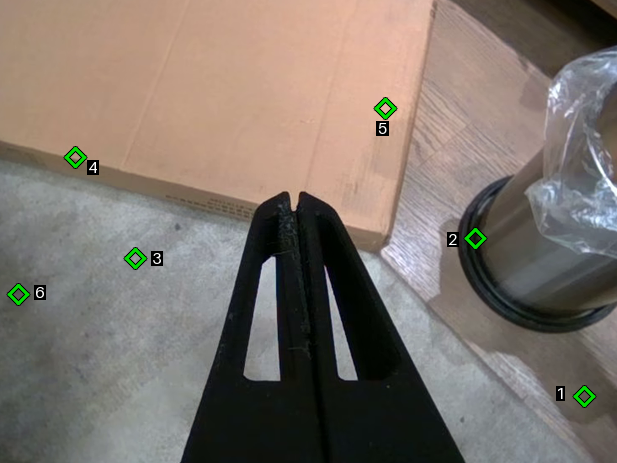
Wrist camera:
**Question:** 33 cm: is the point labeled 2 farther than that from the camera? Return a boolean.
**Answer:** true

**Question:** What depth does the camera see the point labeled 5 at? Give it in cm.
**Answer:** 80.8

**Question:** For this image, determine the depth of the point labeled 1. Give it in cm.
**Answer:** 74.6

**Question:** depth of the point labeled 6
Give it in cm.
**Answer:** 72.7

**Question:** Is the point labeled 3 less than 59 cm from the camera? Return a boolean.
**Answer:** false

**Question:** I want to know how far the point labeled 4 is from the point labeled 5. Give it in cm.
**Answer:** 44.3

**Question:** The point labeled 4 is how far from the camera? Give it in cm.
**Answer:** 72.5

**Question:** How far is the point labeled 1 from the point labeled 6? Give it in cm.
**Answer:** 77.3

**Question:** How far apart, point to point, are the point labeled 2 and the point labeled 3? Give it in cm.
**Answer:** 47.8

